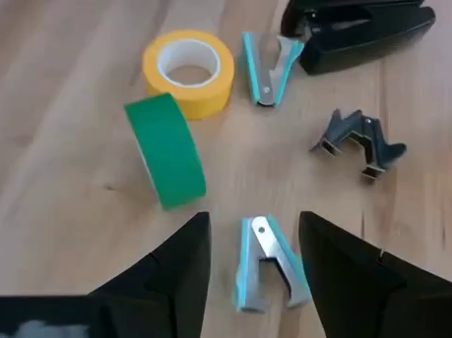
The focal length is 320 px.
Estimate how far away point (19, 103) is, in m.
0.214
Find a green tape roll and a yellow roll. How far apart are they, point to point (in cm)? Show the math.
Green tape roll: pixel (158, 122), depth ≈ 15.2 cm
Yellow roll: pixel (184, 48), depth ≈ 22.8 cm
Difference across the image ≈ 6.5 cm
Depth difference = 22.8 - 15.2 = 7.6 cm
Total distance = √(difference across the image² + depth difference²) = √(6.5² + 7.6²) = 10.0 cm
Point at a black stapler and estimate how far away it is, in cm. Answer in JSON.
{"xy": [356, 29], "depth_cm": 23.8}
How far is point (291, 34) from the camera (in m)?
0.257
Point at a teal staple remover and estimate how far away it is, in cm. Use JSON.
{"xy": [267, 79], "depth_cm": 22.7}
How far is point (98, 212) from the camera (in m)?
0.191
